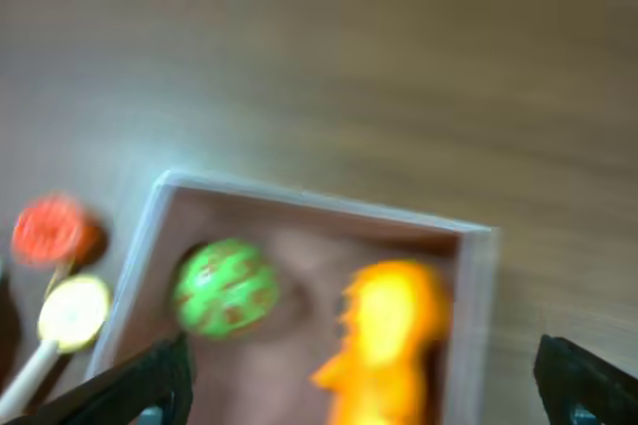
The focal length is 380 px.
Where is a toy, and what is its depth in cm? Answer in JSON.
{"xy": [389, 325], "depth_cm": 22.9}
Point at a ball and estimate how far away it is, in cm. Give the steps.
Position in the image: (226, 287)
Endpoints: (176, 315), (267, 263)
Apparent size = √((267 − 176)² + (315 − 263)²) = 105 px
Actual size ≈ 6.6 cm
Distance from the camera = focal length × actual size ÷ apparent size = 380 × 6.6 ÷ 105 = 23.9 cm
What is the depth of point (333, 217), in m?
0.245
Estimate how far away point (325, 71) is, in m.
0.355
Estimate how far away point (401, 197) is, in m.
0.317
